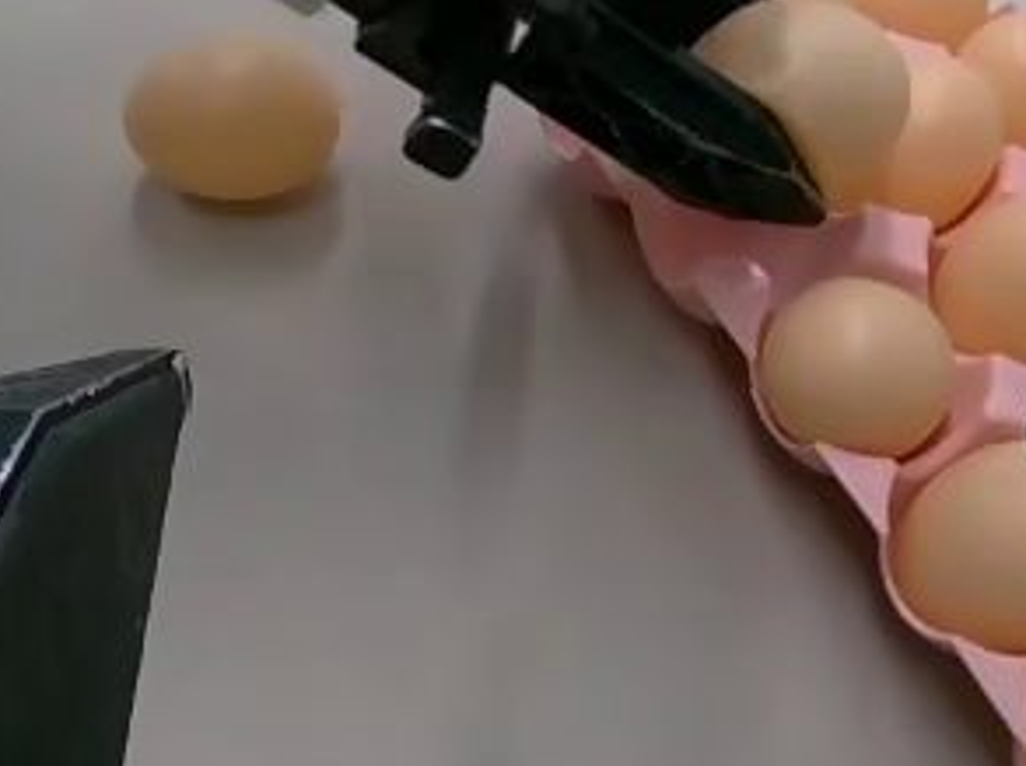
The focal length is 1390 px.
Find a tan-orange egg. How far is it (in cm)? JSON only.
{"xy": [982, 561], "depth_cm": 26.2}
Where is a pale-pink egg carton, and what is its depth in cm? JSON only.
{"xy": [726, 271], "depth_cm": 29.7}
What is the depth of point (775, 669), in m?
0.284
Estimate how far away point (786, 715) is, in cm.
27.8
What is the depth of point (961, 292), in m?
0.301
